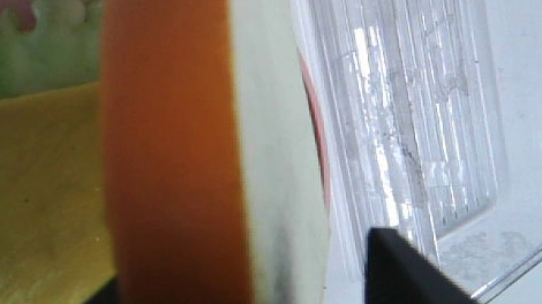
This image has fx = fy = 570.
Is the brown crust at <171, 135> within a radius of 3 centimetres around the gripper fingertips? (Y/N)
N

